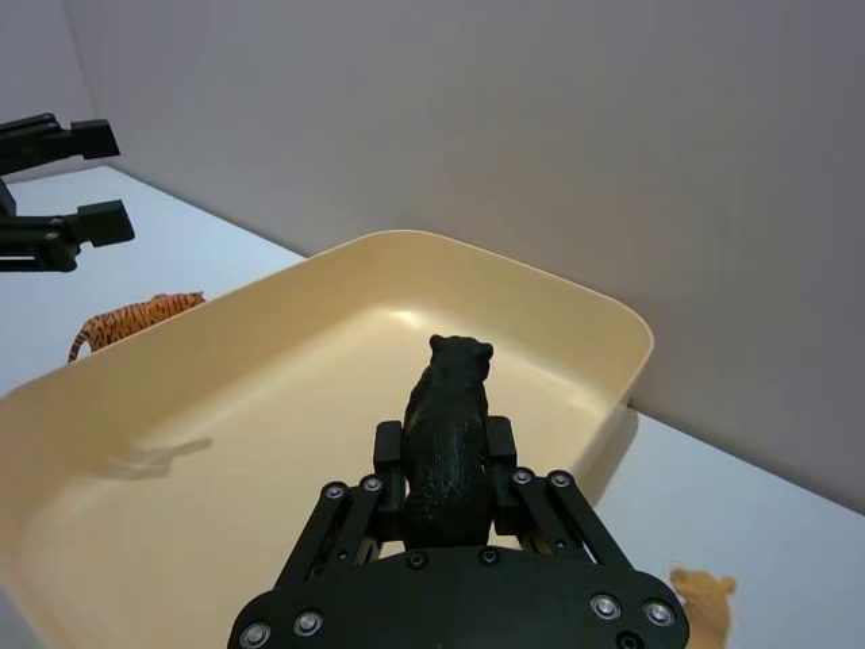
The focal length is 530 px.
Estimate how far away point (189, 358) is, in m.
0.35
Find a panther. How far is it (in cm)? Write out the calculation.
Pixel: (449, 407)
Edges: (403, 442), (487, 441)
Size in pixels = √((487 - 403)² + (442 - 441)²) = 84 px
Real size ≈ 2.5 cm
Distance from the camera = focal length × real size / size in pixels = 530 × 2.5 / 84 = 15.8 cm
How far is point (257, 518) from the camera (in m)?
0.31
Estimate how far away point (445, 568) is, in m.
0.11
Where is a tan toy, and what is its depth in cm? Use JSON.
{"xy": [703, 595], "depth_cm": 22.3}
